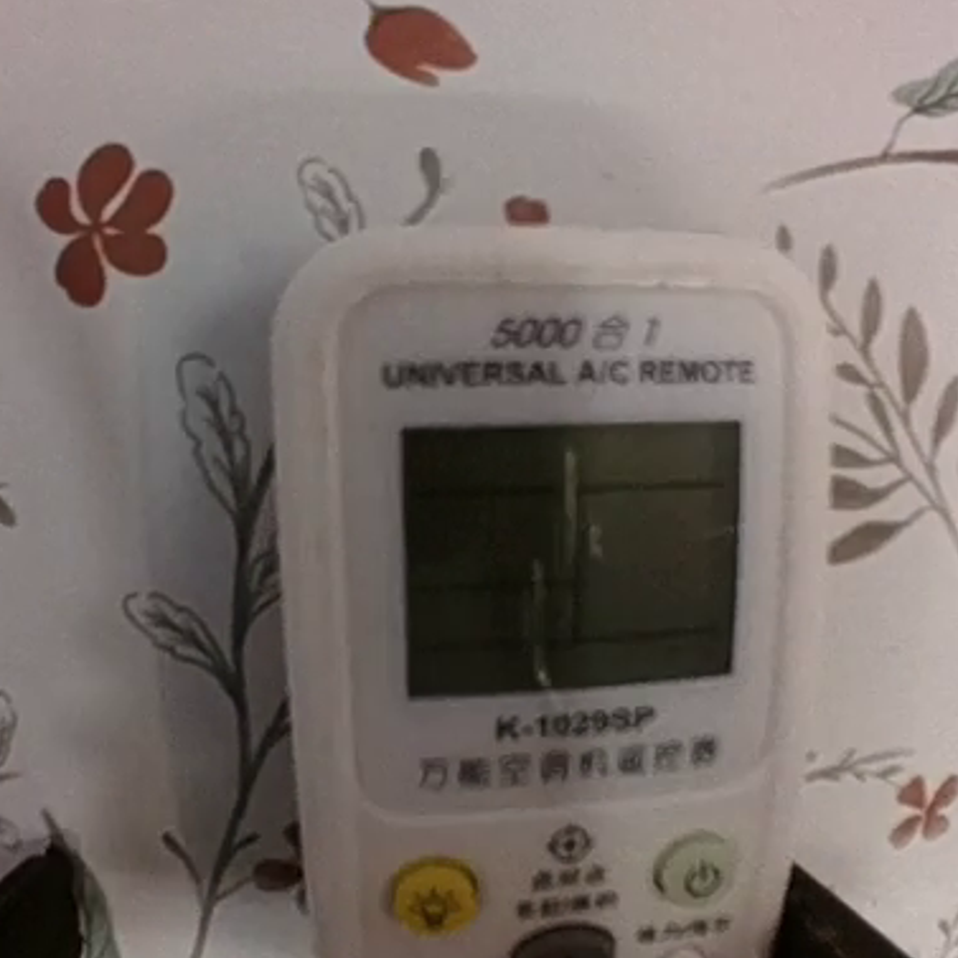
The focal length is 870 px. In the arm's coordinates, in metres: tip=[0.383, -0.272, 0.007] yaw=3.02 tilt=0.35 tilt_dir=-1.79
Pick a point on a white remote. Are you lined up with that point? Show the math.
White remote: at (552, 468)
Spot straight below the gripper: (406, 910)
Offset right in the picture ≈ 0.012 m
Offset up in the picture ≈ 0.054 m
Picture right, in the arm's axes = (cos(yaw), sin(yaw)) = (cos(3.02), sin(3.02)) = (-0.993, 0.121)
Picture up, in the arm's axes = (-sin(yaw), cos(yaw)) = (-0.121, -0.993)
Move = offset right × picture right + offset up × picture up = 0.012 × (-0.993, 0.121) + 0.054 × (-0.121, -0.993) = (-0.018, -0.052) m
Target = tip + move = (0.383, -0.272) + (-0.018, -0.052) = (0.365, -0.324) m
Length of the move = √((-0.018)² + (-0.052)²) = 0.055 m
Lined up (within 0.02 m)? 0.055 ≥ 0.02, so no
